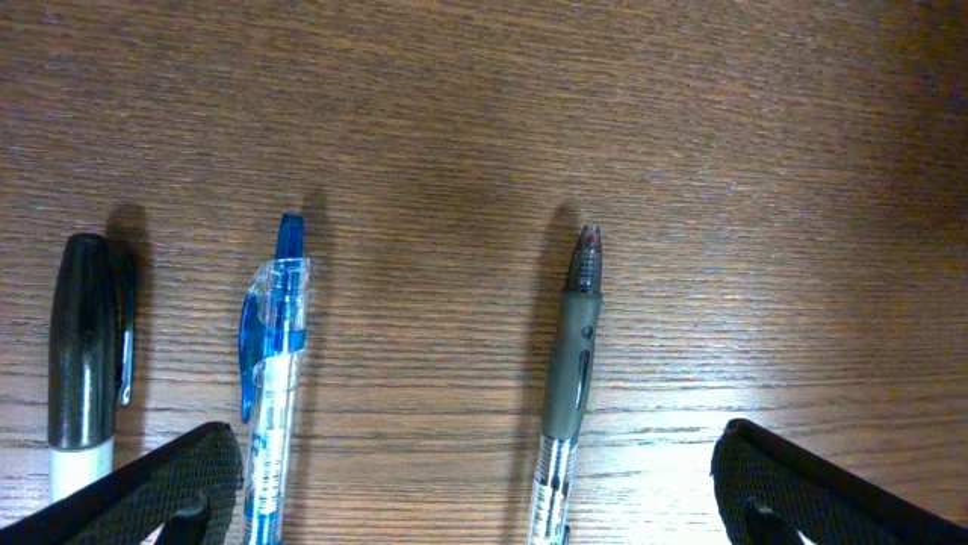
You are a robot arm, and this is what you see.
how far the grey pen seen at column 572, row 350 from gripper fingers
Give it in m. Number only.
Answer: 0.041
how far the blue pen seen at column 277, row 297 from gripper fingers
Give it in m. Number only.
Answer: 0.060
